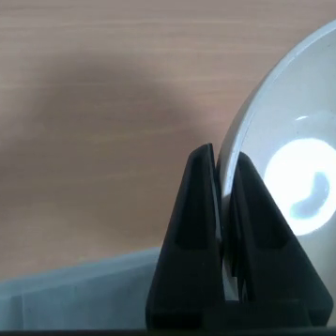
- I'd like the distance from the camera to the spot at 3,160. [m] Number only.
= 0.216
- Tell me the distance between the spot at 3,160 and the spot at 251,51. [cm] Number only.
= 24.5
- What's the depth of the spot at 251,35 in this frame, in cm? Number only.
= 31.8
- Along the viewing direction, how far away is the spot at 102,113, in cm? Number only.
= 24.6
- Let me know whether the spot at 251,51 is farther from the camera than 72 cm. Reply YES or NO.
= NO
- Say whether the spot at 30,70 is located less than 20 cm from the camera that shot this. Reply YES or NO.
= NO
